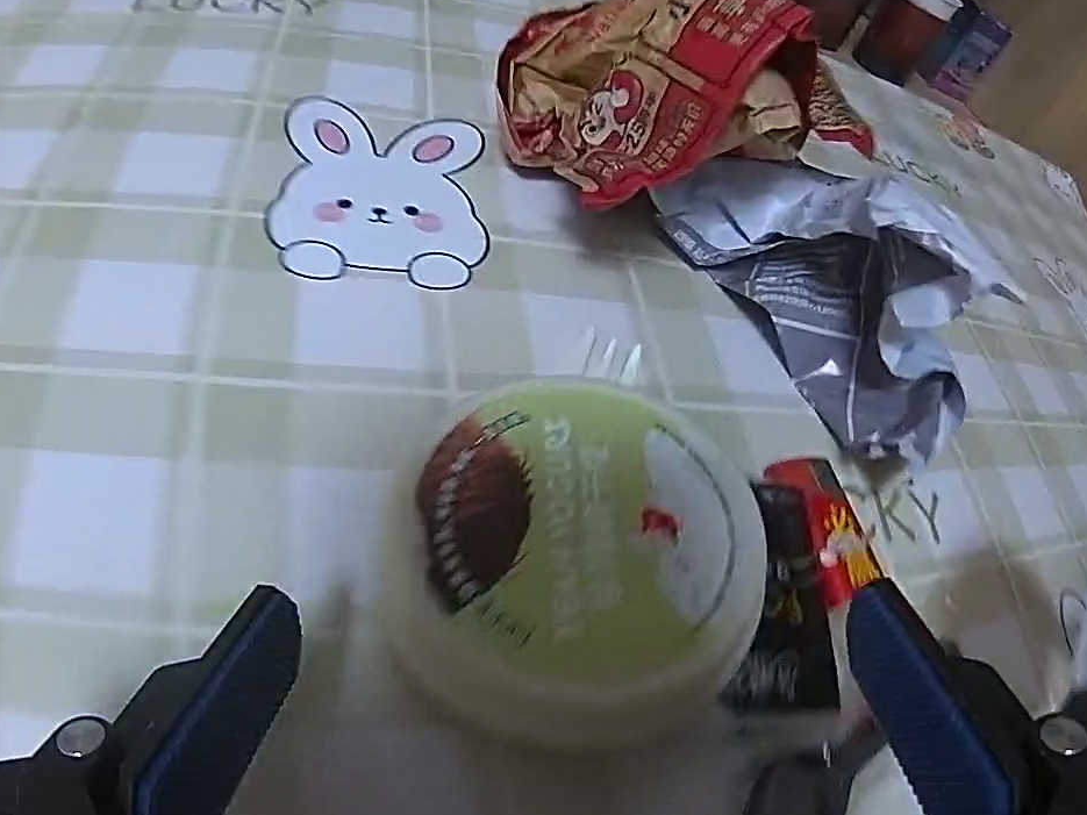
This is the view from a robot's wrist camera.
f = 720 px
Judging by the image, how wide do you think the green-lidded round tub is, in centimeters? 7.8
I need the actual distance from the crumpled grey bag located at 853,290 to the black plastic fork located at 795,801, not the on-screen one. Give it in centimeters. 15.7
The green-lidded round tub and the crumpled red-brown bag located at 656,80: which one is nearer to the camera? green-lidded round tub
